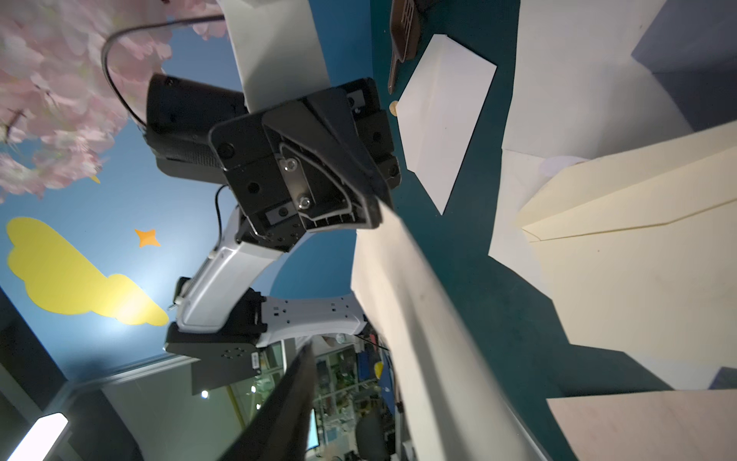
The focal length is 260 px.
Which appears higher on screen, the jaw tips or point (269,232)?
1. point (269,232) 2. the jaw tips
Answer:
1.
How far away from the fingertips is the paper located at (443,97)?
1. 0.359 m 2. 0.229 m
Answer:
1.
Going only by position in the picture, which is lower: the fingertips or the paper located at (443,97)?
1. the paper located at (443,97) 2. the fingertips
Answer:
2.
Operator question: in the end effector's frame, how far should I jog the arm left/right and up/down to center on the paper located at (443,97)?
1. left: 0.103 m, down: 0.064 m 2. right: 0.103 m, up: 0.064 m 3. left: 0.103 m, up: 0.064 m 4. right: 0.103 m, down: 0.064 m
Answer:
2.
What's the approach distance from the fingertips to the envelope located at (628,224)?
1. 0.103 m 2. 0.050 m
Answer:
1.
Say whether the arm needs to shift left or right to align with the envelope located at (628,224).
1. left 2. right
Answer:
2.
